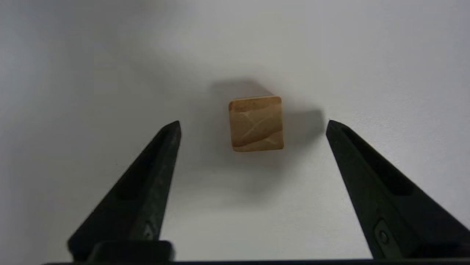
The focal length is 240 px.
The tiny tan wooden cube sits 112 mm from the camera.
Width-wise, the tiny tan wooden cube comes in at 25 mm.
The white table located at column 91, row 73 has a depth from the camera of 140 mm.
